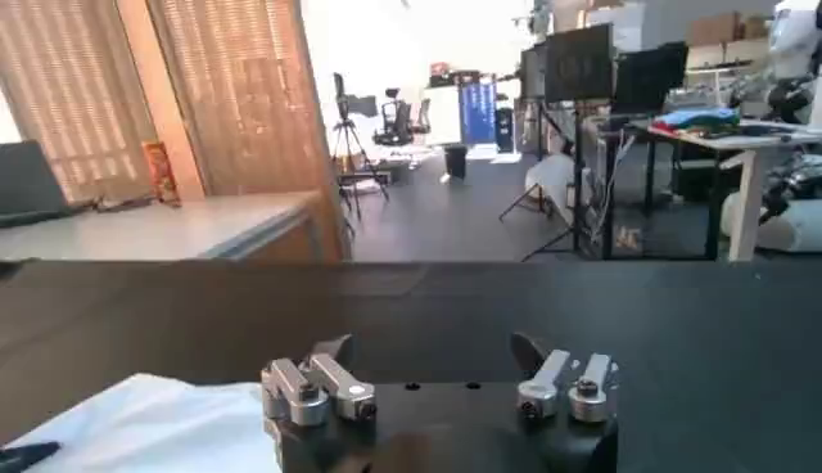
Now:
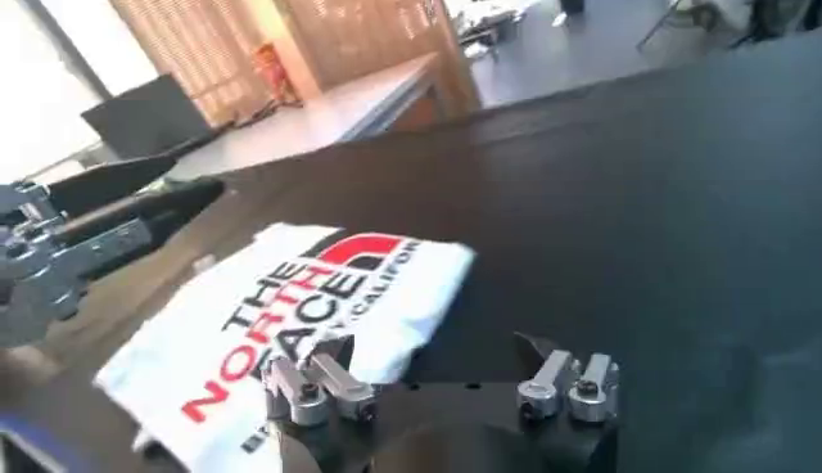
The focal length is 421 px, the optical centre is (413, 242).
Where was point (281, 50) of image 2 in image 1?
[174, 149]
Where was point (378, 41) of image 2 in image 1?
[271, 167]
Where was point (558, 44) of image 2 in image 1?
[440, 199]
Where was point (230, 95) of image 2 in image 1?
[102, 172]
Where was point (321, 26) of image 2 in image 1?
[220, 135]
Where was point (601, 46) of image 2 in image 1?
[473, 209]
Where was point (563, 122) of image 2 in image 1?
[387, 290]
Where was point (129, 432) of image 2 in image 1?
out of view
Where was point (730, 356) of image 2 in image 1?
out of view
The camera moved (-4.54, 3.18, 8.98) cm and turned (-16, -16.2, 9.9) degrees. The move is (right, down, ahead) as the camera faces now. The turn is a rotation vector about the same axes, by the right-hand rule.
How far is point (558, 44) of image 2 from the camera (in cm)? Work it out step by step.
In image 1: (440, 199)
Lens distortion: small
With the camera's turn undone = (440, 199) rotated by (16, 16.2, -9.9) degrees = (552, 50)
Parallax in x = 552 − 558 = -6 px, too small to triangulate
Estimated depth ≈ 390.7 cm
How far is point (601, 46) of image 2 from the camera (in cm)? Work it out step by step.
In image 1: (473, 209)
Lens distortion: small
With the camera's turn undone = (473, 209) rotated by (16, 16.2, -9.9) degrees = (593, 53)
Parallax in x = 593 − 601 = -8 px, too small to triangulate
Estimated depth ≈ 333.3 cm
